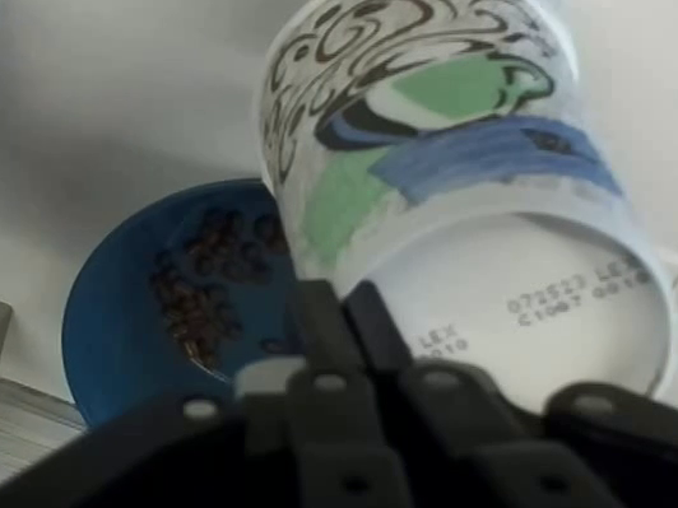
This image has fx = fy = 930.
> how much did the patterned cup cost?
Can't tell the cup's price from a photo.
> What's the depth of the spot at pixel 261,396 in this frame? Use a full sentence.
Judging by eye, the spot at pixel 261,396 is 5.3 in from the camera.
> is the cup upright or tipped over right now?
tipped over, base facing the camera
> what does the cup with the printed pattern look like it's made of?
It looks like paper or thin cardboard.
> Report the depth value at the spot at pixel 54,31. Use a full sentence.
The spot at pixel 54,31 appears at a camera distance of 15.0 in.
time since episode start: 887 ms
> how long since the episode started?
887 ms
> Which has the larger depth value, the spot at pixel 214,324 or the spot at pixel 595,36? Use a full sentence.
From the camera's viewpoint, the farther of the spot at pixel 214,324 and the spot at pixel 595,36 is the spot at pixel 214,324.
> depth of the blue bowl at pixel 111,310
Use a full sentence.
The blue bowl at pixel 111,310 has a depth from the camera of 16.0 in.
